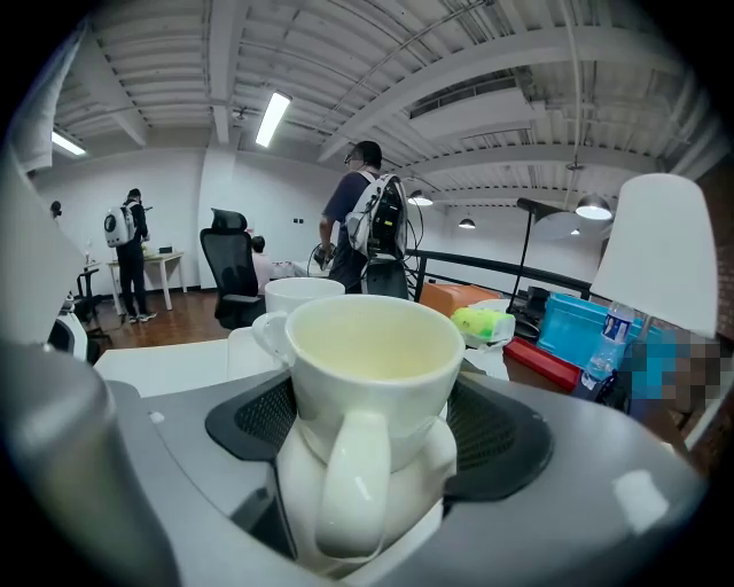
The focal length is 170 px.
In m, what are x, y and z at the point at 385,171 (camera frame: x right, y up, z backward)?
(0.470, 3.149, -4.037)

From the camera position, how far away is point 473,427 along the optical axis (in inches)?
2.28

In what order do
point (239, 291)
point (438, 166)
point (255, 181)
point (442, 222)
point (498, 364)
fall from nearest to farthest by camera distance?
point (498, 364) → point (239, 291) → point (255, 181) → point (438, 166) → point (442, 222)

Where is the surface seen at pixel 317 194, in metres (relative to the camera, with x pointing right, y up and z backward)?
(-1.106, 2.099, -3.413)

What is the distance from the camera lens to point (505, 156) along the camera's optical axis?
79.26 inches

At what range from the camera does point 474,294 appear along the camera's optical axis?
505mm

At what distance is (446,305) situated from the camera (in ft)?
1.474

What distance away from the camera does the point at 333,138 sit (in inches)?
99.18

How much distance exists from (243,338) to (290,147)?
4.212 m

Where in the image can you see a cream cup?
(368, 373)

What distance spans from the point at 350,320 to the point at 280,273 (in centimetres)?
341.9

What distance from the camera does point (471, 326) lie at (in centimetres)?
36.0

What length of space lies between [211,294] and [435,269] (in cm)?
542.7

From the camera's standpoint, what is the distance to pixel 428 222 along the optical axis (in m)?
5.016

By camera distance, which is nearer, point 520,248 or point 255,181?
point 255,181

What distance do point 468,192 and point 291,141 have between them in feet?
15.090

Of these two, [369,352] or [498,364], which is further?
[498,364]

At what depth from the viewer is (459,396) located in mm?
68
